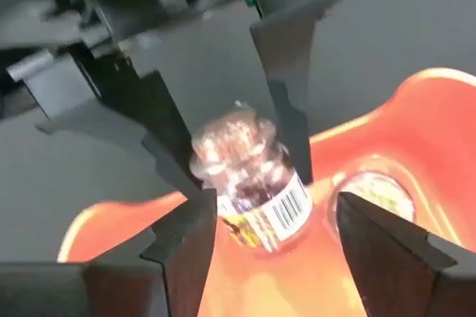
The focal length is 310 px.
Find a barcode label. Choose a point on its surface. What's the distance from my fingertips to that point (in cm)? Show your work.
Where the fingertips would meet: at (280, 200), depth ~ 10.9 cm
Barcode label: at (288, 208), depth ~ 12.0 cm
Forward = object depth - fingertip depth = 12.0 - 10.9 = 1.1 cm
Right of the fingertips ~ 0.4 cm
Down from the fingertips ~ 0.5 cm
Straight-line distance = sqrt(forward**2 + right**2 + down**2) = sqrt(1.1**2 + 0.4**2 + 0.5**2) = 1.3 cm
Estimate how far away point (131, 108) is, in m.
0.110
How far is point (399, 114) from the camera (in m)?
0.154
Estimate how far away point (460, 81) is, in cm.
12.8
